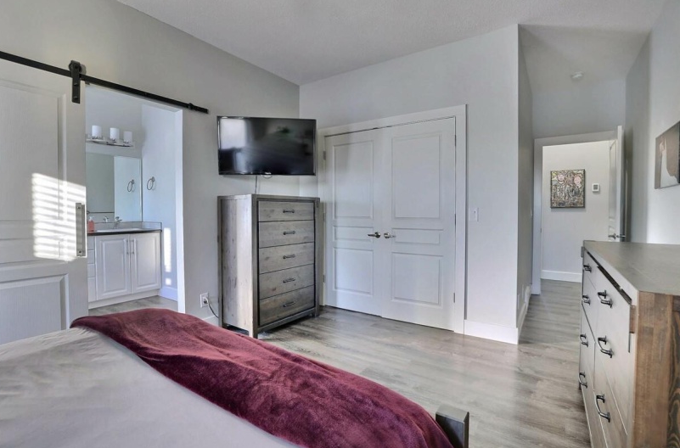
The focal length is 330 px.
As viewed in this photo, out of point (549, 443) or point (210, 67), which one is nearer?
point (549, 443)

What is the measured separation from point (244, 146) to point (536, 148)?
12.1ft

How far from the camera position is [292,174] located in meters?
3.35

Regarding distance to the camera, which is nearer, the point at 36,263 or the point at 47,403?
the point at 47,403

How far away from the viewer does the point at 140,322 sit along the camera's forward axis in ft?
4.56

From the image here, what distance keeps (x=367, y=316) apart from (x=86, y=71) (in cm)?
314

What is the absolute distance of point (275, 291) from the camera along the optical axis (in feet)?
10.2

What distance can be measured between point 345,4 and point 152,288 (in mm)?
3976

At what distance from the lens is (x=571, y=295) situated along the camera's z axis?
4.26m

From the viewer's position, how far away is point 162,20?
2.72 meters

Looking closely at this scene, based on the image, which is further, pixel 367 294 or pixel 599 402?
pixel 367 294

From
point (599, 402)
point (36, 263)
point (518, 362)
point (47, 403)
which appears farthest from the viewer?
point (518, 362)

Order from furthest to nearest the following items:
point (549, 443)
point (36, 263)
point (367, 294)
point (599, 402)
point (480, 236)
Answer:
point (367, 294), point (480, 236), point (36, 263), point (549, 443), point (599, 402)

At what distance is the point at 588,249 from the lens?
1579 mm

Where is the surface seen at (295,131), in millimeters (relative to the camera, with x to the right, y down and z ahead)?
(-445, -935, 3335)

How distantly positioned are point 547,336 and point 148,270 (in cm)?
451

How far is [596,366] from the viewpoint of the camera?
136cm

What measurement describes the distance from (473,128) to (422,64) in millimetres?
847

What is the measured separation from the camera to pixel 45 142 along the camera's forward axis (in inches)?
80.8

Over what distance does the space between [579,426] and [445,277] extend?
5.08 ft

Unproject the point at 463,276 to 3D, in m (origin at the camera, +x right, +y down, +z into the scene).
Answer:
(1.13, 0.48, 2.99)

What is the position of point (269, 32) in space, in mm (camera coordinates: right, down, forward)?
(-608, -1658, 2843)

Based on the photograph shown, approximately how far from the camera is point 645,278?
828mm
